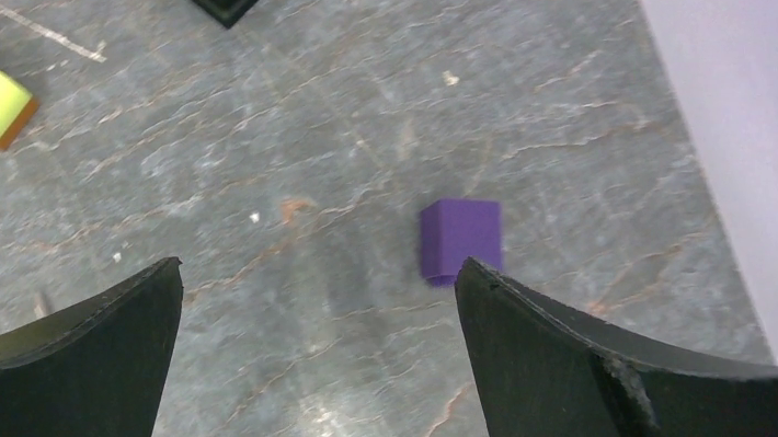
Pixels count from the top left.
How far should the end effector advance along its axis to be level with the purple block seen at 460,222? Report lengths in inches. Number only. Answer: 2.5
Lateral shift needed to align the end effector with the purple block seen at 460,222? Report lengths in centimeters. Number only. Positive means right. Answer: 6.9
